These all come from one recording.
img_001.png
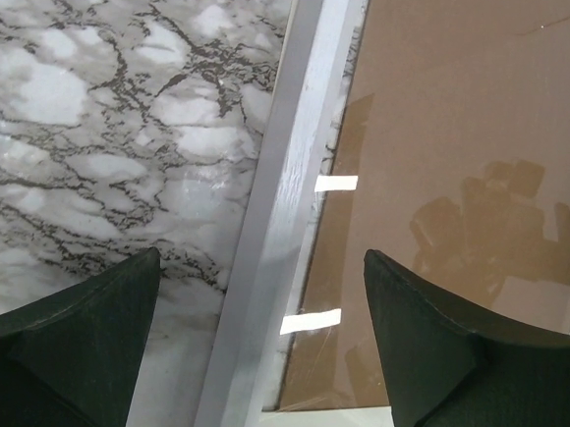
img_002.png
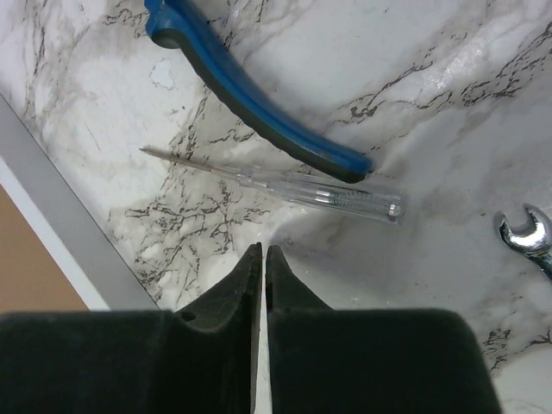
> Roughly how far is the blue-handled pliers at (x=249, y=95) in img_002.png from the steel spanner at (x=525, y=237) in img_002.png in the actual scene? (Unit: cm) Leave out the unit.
10.6
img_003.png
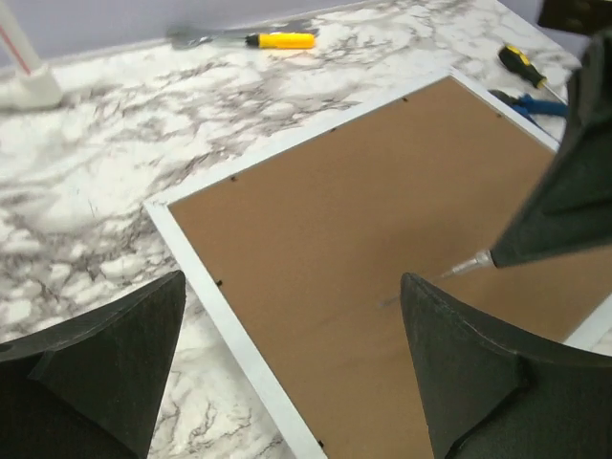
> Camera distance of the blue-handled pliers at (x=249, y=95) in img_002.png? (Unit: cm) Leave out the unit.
12.6
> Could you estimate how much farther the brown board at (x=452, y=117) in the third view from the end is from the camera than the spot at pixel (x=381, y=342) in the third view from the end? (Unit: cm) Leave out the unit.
9.7
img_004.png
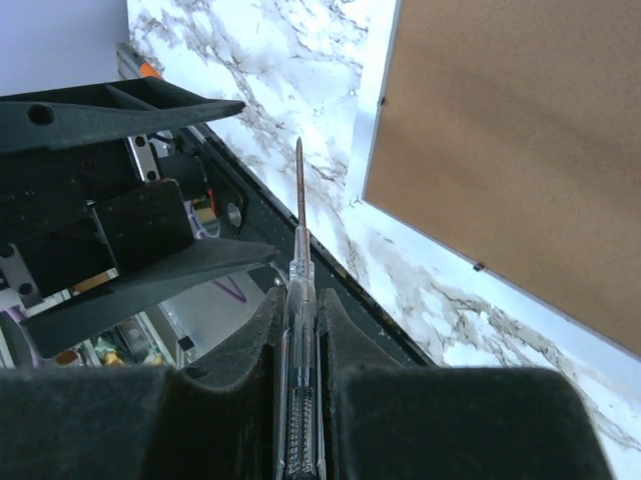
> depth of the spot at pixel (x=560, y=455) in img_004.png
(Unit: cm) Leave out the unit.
2.9
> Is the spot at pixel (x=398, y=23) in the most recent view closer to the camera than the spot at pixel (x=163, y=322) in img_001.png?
no
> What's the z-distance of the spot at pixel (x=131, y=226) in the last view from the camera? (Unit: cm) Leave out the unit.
21.6
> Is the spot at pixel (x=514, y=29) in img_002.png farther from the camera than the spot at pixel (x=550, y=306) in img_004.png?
no
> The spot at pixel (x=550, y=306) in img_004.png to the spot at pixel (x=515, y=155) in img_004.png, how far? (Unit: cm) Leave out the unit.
8.5
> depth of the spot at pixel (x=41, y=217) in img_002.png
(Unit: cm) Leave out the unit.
19.7
